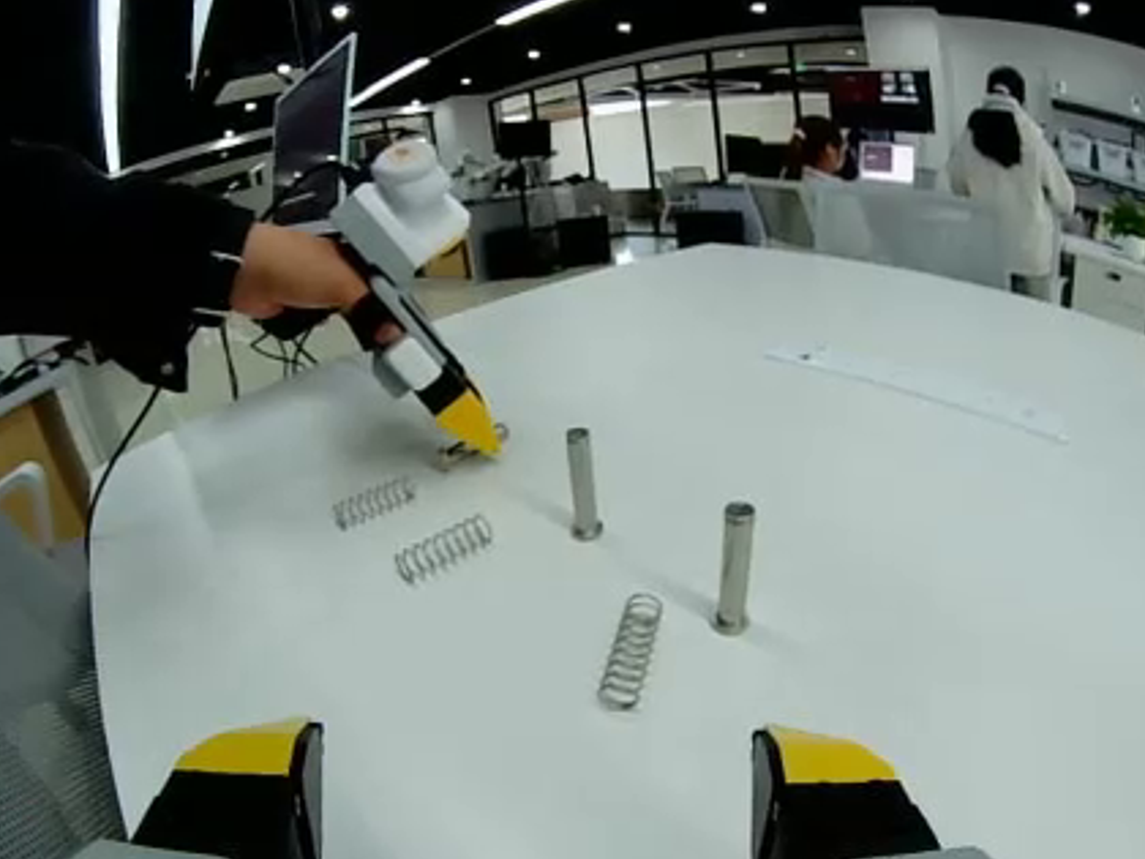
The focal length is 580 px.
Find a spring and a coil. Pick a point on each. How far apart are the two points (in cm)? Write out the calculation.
Spring: pixel (451, 546), depth ≈ 31.0 cm
Coil: pixel (388, 497), depth ≈ 36.6 cm
Gap in the image plane ≈ 5.5 cm
Depth gap = 36.6 - 31.0 = 5.6 cm
Straight-line distance = sqrt(gap in the image plane^2 + depth gap^2) = sqrt(5.5^2 + 5.6^2) = 7.8 cm
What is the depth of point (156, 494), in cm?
42.8
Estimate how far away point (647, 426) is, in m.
0.402
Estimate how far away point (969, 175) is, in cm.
154.1
